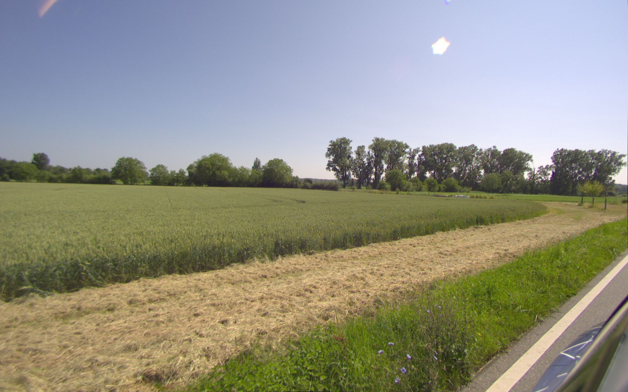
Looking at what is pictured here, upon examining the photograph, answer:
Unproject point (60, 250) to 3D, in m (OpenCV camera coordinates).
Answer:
(-5.09, 1.14, 6.62)

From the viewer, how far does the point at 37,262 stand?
232 inches

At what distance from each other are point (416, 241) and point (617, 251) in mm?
5340

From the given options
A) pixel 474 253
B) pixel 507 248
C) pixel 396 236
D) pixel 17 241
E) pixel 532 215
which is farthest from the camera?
pixel 532 215

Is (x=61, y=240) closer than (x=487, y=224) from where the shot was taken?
Yes

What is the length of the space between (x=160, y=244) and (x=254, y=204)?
613 inches

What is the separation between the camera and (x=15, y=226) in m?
11.2

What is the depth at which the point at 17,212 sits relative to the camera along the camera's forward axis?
48.6 ft

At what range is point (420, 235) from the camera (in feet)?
43.8

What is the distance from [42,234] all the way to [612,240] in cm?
1576

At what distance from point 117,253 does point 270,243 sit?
12.7ft

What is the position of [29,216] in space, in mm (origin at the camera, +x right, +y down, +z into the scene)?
(-11760, 956, 13616)

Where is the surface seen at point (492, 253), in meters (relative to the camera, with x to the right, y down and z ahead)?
(5.18, 1.69, 9.20)

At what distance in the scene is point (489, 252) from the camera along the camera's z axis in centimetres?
956

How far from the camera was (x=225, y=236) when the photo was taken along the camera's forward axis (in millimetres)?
8721

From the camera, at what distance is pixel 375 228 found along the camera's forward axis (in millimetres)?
12010

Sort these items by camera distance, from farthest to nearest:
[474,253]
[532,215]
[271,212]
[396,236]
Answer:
1. [532,215]
2. [271,212]
3. [396,236]
4. [474,253]

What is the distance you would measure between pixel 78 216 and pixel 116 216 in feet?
5.06

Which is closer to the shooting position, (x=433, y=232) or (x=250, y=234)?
(x=250, y=234)

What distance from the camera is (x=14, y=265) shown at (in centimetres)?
577

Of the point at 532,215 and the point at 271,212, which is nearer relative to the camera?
the point at 271,212

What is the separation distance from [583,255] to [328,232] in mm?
6268

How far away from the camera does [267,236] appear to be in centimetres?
966
